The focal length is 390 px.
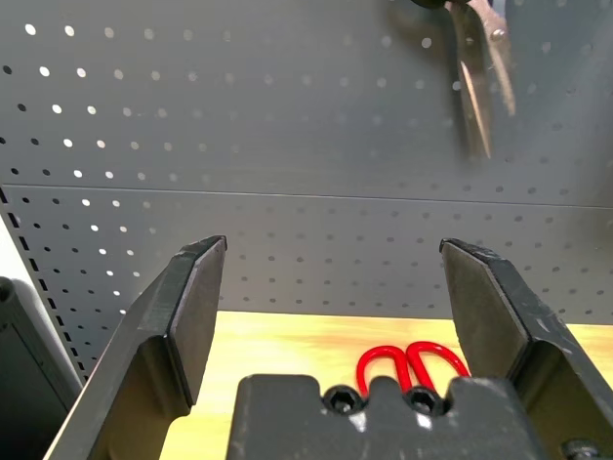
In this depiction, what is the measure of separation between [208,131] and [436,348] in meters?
0.243

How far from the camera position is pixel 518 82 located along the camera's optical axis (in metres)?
0.235

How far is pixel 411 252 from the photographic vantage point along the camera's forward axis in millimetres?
304

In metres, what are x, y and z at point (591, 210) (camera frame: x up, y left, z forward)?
(0.015, -0.211, 0.282)

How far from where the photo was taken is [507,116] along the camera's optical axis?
0.809 ft

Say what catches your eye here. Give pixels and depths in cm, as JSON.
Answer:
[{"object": "red scissors", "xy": [412, 364], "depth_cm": 30.4}]

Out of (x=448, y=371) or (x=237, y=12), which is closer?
(x=237, y=12)

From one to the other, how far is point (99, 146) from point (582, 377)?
288 millimetres

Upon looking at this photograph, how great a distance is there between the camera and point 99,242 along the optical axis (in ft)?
1.004

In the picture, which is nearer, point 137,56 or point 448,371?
point 137,56

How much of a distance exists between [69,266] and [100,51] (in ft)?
0.593

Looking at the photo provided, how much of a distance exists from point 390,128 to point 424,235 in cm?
9.1

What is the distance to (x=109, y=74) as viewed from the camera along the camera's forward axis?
0.781 feet

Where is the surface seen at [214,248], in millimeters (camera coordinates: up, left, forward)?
(-5, 28, 116)

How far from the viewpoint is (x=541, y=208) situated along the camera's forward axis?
0.925 ft

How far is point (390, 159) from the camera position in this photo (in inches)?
10.38

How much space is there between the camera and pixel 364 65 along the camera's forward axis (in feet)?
0.761
